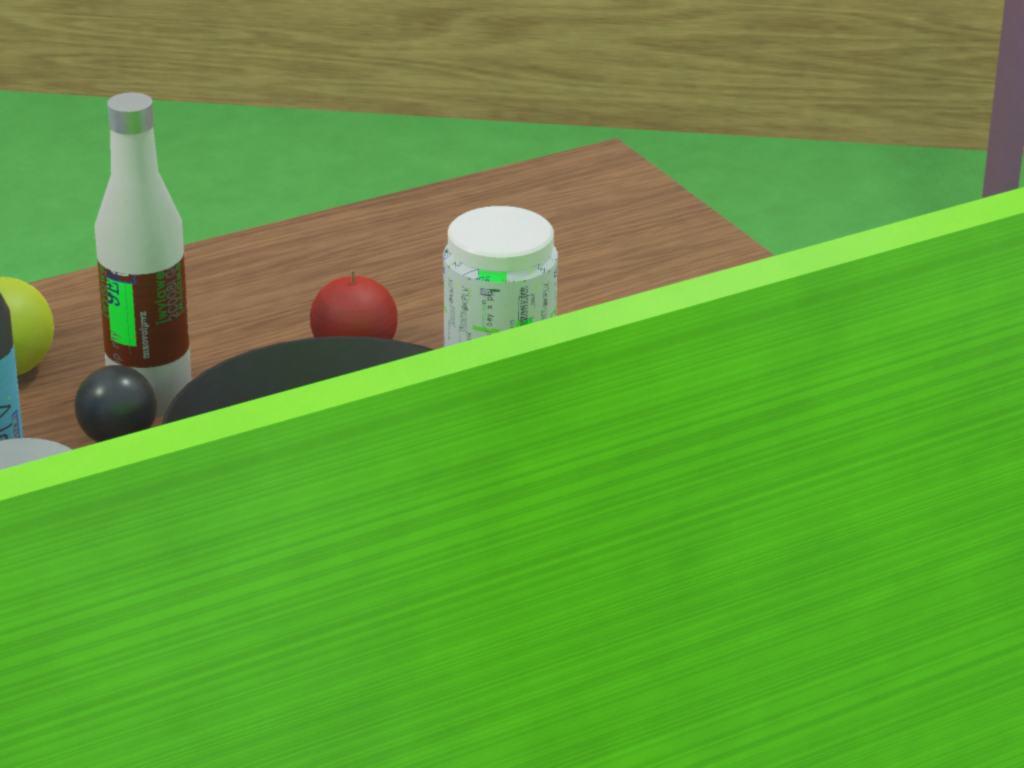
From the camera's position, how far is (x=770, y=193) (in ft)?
13.954

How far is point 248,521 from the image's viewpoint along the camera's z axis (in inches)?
42.72

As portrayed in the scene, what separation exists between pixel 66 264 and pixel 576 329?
298.0 centimetres

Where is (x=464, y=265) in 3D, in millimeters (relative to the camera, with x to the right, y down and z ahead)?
(-33, -83, 1860)

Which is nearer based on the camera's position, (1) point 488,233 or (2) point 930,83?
(1) point 488,233

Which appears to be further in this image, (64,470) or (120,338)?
(120,338)

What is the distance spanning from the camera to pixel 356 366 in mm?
1897

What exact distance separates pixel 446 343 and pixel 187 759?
0.806 m

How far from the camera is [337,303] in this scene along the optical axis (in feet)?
6.312

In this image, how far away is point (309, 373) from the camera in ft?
6.216

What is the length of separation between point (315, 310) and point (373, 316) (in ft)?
0.145

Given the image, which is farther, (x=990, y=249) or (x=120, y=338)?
(x=120, y=338)

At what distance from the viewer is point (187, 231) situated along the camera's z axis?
4121mm

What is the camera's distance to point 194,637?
1099 millimetres

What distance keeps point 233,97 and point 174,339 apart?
2683 mm

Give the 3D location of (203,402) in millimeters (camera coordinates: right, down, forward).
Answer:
(-214, 13, 1847)

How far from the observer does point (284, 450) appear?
107.7 cm

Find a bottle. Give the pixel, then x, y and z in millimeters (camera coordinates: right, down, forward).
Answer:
(142, 257), at (-253, -87, 1824)
